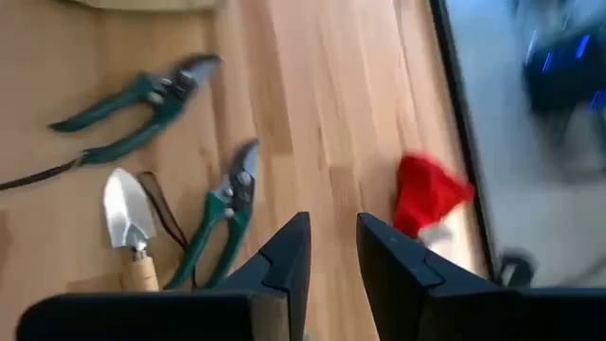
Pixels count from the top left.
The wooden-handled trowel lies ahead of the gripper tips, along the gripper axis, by 5.2 inches.
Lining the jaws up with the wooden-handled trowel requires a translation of 6.5 inches left and 3.4 inches down.
